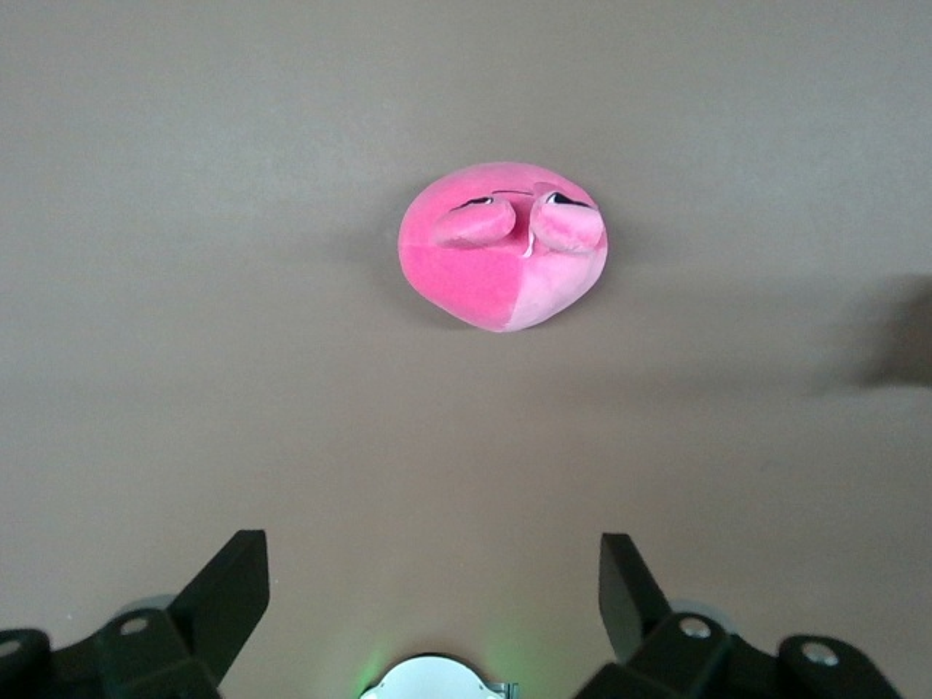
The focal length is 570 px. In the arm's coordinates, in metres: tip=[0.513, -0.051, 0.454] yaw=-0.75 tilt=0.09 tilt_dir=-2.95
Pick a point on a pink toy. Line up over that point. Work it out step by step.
Pink toy: at (503, 243)
Where the gripper would land: (483, 345)
Gap right in the picture ≈ 0.023 m
Gap up in the picture ≈ 0.103 m
Picture right, in the arm's axes = (cos(yaw), sin(yaw)) = (cos(-0.75), sin(-0.75)) = (0.732, -0.682)
Picture up, in the arm's axes = (-sin(yaw), cos(yaw)) = (0.682, 0.732)
Move = gap right * picture right + gap up * picture up = 0.023 * (0.732, -0.682) + 0.103 * (0.682, 0.732) = (0.087, 0.060) m
Target = tip + move = (0.513, -0.051) + (0.087, 0.060) = (0.600, 0.009) m
Length of the move = sqrt(0.087^2 + 0.060^2) = 0.106 m
Lined up to begin with (within 0.02 m)? 0.106 >= 0.02, so no
